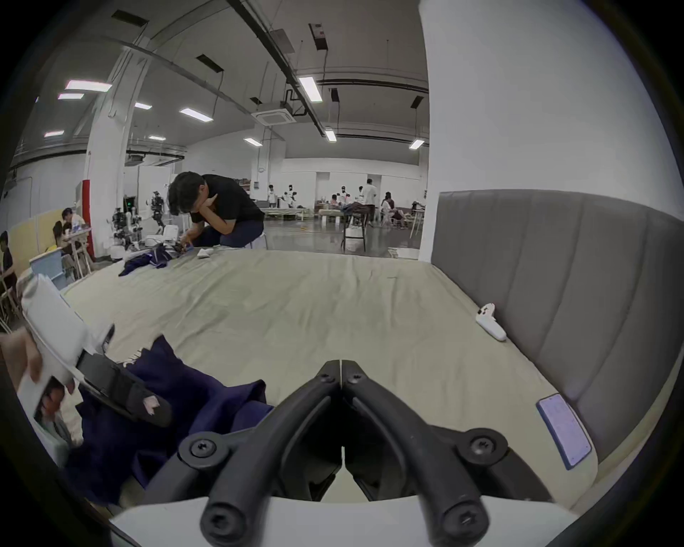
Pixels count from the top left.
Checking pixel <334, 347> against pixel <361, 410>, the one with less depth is pixel <361, 410>.
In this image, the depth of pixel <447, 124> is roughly 75 cm.
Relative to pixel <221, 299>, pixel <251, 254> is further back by 44 cm.
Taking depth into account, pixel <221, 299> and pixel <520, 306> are 77 cm apart.
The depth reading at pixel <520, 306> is 34 cm.
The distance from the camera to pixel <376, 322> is 47 cm.
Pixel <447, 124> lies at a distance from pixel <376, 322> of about 102 cm.
